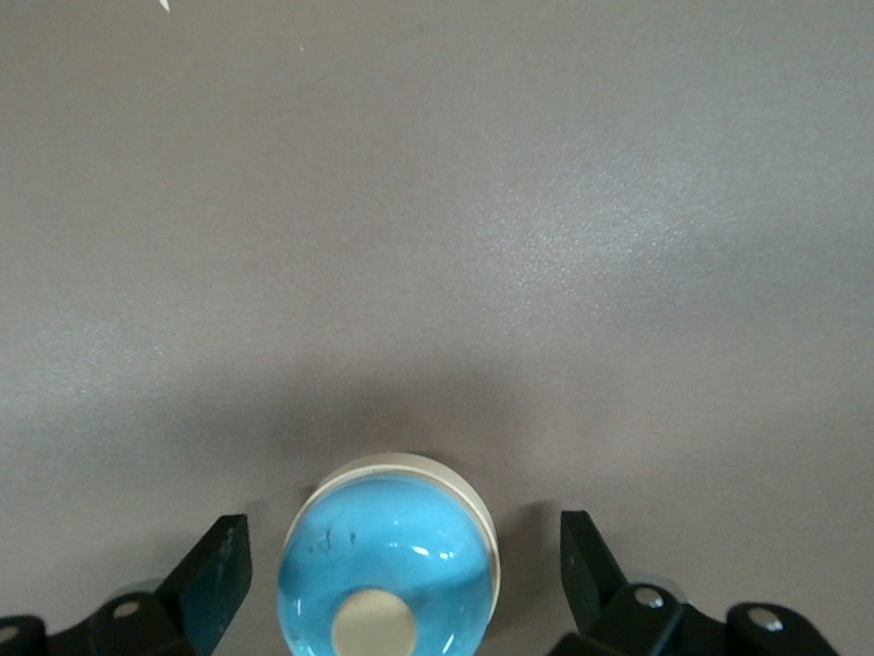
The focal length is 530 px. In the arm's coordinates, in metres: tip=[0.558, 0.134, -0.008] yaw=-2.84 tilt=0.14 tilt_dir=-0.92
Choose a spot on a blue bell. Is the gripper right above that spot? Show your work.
Blue bell: at (389, 574)
Where the gripper would land: (405, 522)
Error right in the picture ~ 0.000 m
Error up in the picture ~ 0.000 m
Picture right, in the arm's axes = (cos(yaw), sin(yaw)) = (cos(-2.84), sin(-2.84)) = (-0.955, -0.297)
Picture up, in the arm's axes = (-sin(yaw), cos(yaw)) = (0.297, -0.955)
Move = error right * picture right + error up * picture up = 0.000 * (-0.955, -0.297) + 0.000 * (0.297, -0.955) = (0.000, 0.000) m
Goal = tip + move = (0.558, 0.134) + (0.000, 0.000) = (0.558, 0.134) m
Length of the move = sqrt(0.000**2 + 0.000**2) = 0.000 m
Lined up (within 0.02 m)? 0.000 < 0.02, so yes
